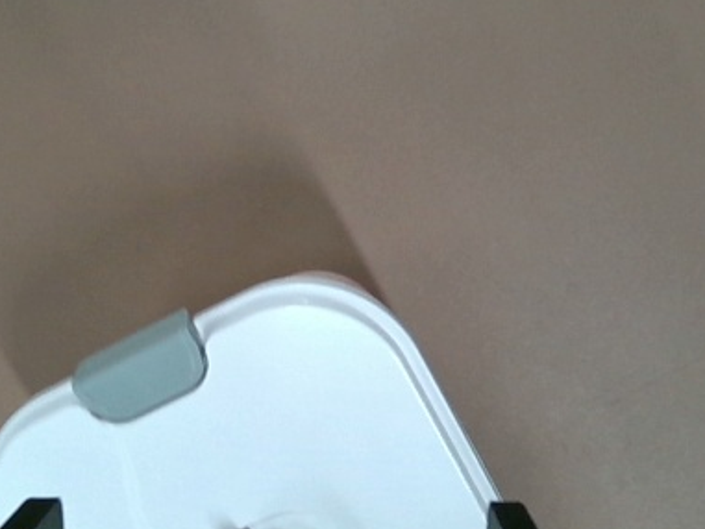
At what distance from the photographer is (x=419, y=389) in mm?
327

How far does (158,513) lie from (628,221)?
33.1 centimetres

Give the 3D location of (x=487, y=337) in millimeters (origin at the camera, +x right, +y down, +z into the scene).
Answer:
(89, 49, 482)

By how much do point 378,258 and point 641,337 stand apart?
18.1 centimetres

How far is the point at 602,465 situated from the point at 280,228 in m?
0.274

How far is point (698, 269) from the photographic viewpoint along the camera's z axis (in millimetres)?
469

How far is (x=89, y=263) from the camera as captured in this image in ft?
1.564

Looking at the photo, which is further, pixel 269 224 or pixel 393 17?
pixel 269 224

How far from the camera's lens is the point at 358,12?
1.445ft

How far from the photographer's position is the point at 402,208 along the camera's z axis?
0.465 meters

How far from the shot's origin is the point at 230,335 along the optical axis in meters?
0.321

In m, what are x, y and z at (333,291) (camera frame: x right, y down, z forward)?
(-0.009, 0.012, 0.324)

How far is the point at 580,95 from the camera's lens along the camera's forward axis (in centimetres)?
44.8

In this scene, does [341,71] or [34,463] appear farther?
[341,71]

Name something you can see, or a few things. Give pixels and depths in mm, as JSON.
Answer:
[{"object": "lid", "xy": [280, 465], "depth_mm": 338}]

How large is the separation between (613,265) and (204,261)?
0.876 ft

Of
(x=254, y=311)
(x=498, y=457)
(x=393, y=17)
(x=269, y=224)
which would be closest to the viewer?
(x=254, y=311)

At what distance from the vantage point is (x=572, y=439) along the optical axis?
49.5 cm
